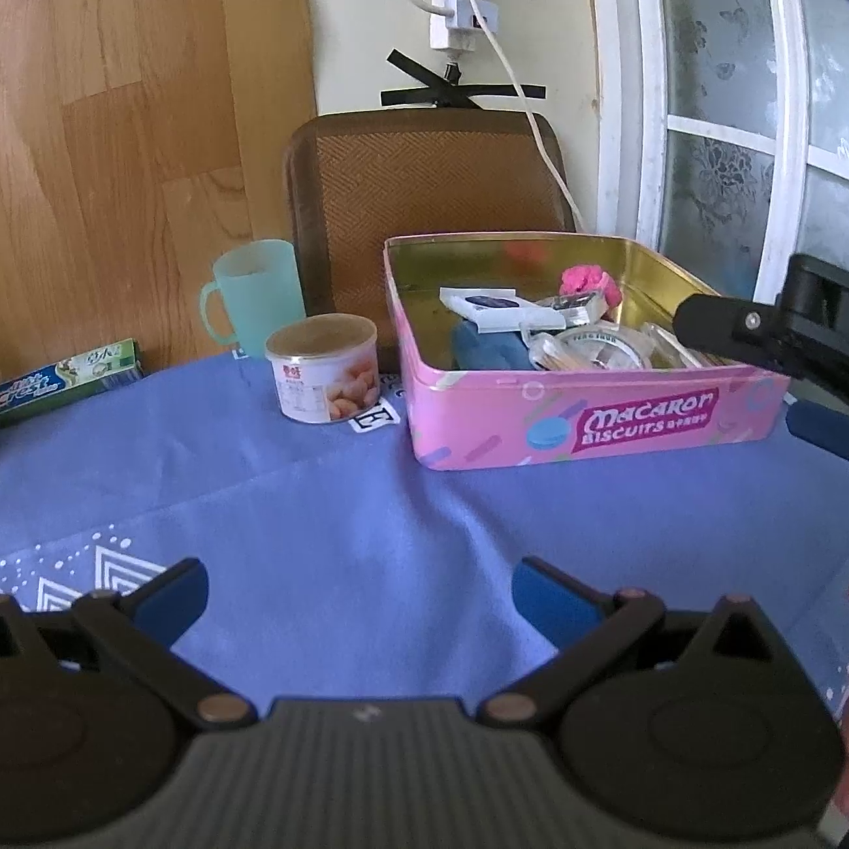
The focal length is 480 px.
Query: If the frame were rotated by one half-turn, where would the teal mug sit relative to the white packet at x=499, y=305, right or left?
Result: Right
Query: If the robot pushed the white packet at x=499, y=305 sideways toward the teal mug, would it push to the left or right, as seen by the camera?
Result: Left
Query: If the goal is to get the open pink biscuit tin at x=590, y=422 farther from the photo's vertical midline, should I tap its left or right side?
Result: Left
